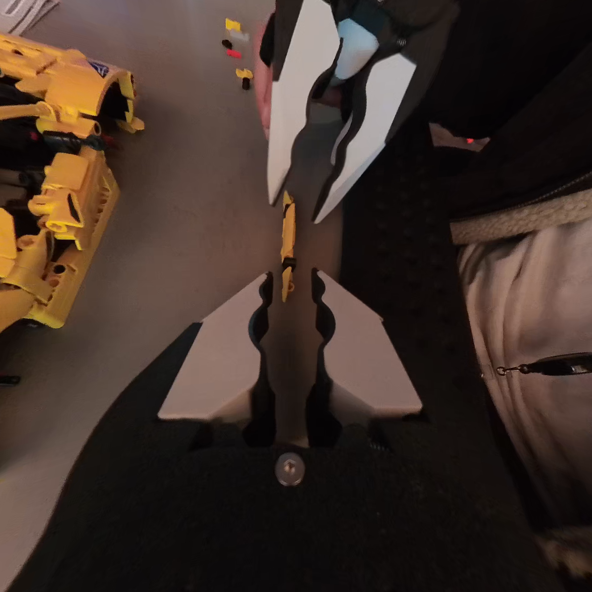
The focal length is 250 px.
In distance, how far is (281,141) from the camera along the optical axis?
0.147 m

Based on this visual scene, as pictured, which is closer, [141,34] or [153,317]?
[153,317]

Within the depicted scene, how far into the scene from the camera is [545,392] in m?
0.180

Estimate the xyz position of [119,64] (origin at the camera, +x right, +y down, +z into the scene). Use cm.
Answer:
(-16.1, -21.1, 22.7)

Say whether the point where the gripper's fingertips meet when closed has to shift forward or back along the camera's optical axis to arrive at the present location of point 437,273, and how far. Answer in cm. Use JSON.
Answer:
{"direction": "forward", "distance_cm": 3.9}

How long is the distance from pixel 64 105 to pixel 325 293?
176 mm

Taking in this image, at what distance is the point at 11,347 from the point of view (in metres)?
0.125

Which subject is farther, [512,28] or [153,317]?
[512,28]

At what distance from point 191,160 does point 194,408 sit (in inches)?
8.09

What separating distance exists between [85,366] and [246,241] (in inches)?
4.74

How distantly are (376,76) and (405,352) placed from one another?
6.15 inches

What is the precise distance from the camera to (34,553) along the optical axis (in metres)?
0.043

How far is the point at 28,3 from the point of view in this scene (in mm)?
224

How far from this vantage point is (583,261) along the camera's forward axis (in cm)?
19.0

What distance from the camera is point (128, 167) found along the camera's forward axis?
0.185 meters

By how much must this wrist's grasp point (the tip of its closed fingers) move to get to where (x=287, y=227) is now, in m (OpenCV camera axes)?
(-0.006, -0.036, 0.029)

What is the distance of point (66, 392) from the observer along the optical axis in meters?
0.124

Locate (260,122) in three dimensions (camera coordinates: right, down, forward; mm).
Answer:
(-35, -171, 244)

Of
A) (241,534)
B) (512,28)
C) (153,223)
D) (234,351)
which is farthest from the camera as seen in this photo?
(512,28)

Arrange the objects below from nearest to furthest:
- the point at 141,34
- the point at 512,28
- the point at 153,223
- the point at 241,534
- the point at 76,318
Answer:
1. the point at 241,534
2. the point at 76,318
3. the point at 153,223
4. the point at 512,28
5. the point at 141,34

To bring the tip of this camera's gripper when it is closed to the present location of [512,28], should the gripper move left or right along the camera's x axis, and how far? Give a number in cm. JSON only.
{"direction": "right", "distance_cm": 18.5}

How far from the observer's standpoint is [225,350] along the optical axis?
82mm

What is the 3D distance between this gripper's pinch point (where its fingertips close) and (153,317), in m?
0.089

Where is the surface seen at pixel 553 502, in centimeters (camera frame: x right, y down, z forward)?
(18.0, 14.5, 17.4)

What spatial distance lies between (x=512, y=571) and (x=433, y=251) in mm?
197

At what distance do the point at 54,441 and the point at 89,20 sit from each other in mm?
368

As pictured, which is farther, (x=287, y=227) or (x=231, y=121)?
(x=231, y=121)
